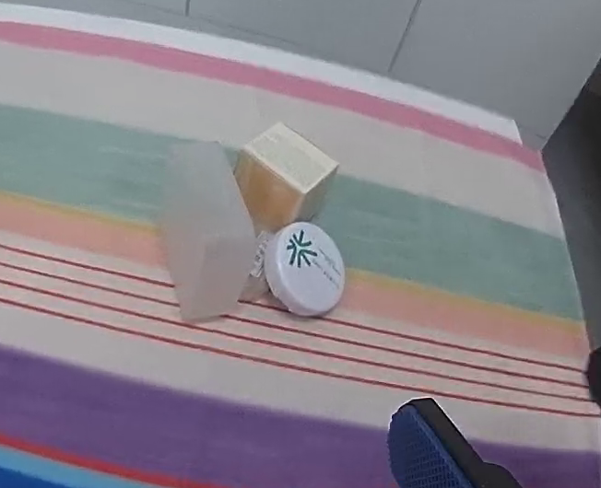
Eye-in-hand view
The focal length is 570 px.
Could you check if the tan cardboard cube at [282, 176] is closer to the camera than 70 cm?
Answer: Yes.
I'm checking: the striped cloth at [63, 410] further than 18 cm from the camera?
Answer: Yes.
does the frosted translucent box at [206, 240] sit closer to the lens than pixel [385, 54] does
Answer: Yes.
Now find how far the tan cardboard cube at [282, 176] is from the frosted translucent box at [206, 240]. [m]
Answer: 0.092 m.
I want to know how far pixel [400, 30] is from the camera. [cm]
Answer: 113.0 cm.
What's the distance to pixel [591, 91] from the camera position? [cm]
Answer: 173.5 cm.
